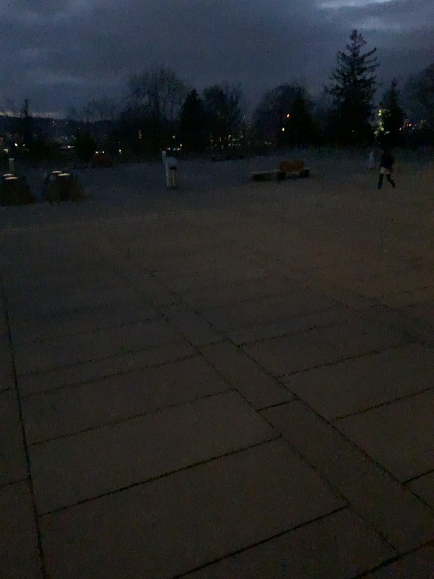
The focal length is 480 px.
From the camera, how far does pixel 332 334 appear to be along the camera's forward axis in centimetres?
494

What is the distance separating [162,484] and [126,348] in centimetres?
207

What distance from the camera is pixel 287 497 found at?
2.87m

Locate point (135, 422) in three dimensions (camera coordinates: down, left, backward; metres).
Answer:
(1.05, 0.61, -3.63)

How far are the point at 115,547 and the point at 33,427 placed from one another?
4.46 ft

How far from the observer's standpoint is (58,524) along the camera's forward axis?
8.90ft

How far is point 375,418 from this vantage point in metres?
3.59

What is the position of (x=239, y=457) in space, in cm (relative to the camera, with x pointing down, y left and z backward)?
(116, -16, -323)

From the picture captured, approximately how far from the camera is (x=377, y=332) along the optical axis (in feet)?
16.2

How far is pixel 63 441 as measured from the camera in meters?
3.43

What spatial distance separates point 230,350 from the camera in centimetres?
477

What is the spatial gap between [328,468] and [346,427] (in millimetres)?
485

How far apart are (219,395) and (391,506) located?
1.60 meters

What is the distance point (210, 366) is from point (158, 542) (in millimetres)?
2007

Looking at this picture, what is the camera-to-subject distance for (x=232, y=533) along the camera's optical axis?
2.63 m

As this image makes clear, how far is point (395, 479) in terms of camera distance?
2.97 m

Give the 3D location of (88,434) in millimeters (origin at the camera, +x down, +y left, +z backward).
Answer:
(1098, 930, -3502)
